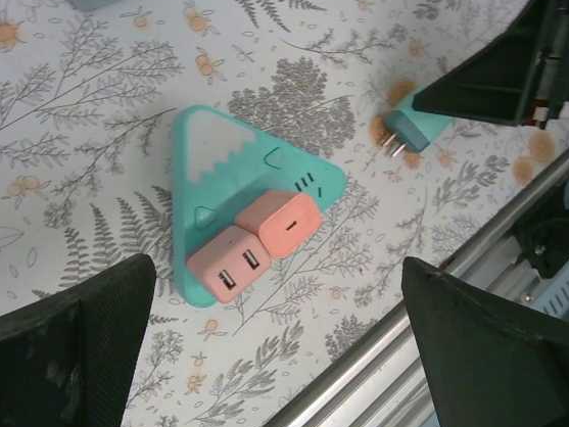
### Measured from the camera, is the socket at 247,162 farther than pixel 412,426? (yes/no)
No.

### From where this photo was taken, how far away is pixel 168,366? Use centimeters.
About 28.7 centimeters.

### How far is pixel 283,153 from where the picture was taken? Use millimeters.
About 285 millimeters.

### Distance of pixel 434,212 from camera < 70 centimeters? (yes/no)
Yes.

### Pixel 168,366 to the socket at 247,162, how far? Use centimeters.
About 15.8 centimeters.

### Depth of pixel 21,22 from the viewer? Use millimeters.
About 266 millimeters.

